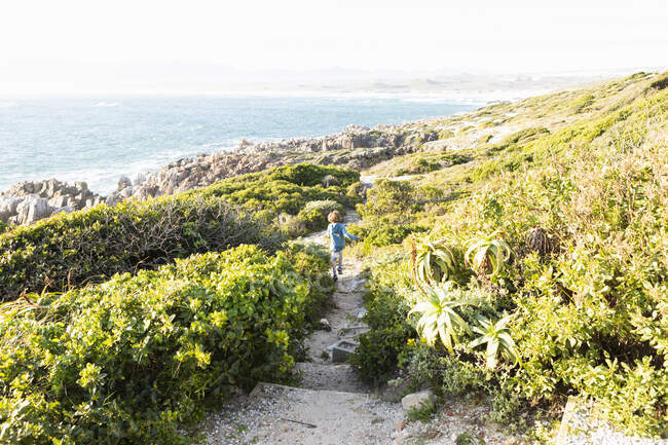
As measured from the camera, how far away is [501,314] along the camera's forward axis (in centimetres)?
397

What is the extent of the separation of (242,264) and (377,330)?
75.1 inches

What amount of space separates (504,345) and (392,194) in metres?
11.3

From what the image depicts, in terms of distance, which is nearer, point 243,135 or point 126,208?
point 126,208

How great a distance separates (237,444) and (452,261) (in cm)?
312

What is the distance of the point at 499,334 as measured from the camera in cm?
360

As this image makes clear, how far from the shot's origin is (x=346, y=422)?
12.7ft

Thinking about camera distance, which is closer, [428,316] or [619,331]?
[619,331]

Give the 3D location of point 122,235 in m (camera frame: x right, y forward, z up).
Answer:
(-3.57, 6.54, -0.23)

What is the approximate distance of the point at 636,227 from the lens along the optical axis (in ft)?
12.2

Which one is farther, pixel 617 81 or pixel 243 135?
pixel 243 135

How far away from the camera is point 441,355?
408 centimetres

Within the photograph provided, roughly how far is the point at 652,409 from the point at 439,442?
157 centimetres

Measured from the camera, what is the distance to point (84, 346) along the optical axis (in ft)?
10.7

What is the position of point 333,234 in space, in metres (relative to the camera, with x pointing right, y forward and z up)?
(-0.01, 9.23, -0.29)

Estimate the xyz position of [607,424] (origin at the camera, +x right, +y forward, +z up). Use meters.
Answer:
(2.07, 2.92, -1.53)

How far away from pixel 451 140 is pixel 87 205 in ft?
109

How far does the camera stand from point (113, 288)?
14.2ft

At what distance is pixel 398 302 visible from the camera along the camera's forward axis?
5.07 m

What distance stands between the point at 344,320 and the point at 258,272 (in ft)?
11.4

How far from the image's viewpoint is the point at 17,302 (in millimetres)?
4320

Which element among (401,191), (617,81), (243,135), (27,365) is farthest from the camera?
(243,135)

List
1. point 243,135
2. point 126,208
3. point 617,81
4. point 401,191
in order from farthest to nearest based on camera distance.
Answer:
point 243,135 → point 617,81 → point 401,191 → point 126,208
